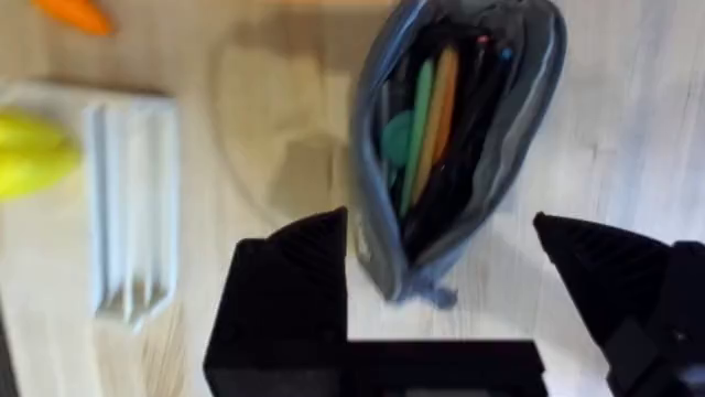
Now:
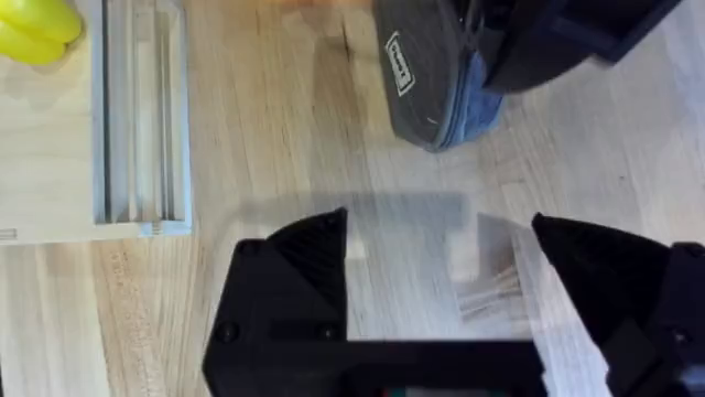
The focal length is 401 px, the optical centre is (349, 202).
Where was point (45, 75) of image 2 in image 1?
[46, 184]
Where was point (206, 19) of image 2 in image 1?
[200, 112]
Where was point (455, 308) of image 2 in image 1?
out of view
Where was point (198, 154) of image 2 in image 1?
[185, 235]
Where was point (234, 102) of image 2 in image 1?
[220, 197]
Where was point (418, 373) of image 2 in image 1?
on the gripper
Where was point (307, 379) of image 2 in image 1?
on the gripper
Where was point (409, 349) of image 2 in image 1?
on the gripper
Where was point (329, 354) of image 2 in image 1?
on the gripper
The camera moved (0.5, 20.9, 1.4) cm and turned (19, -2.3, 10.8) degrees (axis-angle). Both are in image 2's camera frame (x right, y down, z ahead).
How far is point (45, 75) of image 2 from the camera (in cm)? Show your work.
Same point in image 1: (46, 184)
Lens distortion: small
Without the rotation = (46, 184) rotated by (-19, 2.3, -10.8) degrees = (67, 377)
Parallax in y = 377 - 75 = 302 px
Pixels from centre = 377 - 202 = 175 px
Depth = (focal length · move down - pixels from centre · move ahead) / parallax = (401 · 20.9 - 175 · 1.4) / 302 = (8380.9 - 245) / 302 = 8135.9 / 302 = 26.9 cm
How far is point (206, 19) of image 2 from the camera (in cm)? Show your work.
Same point in image 1: (200, 112)
Lens distortion: small
Without the rotation = (200, 112) rotated by (-19, 2.3, -10.8) degrees = (218, 274)
Parallax in y = 274 - 19 = 255 px
Pixels from centre = 274 - 202 = 72 px
Depth = (focal length · move down - pixels from centre · move ahead) / parallax = (401 · 20.9 - 72 · 1.4) / 255 = (8380.9 - 100.8) / 255 = 8280.1 / 255 = 32.5 cm
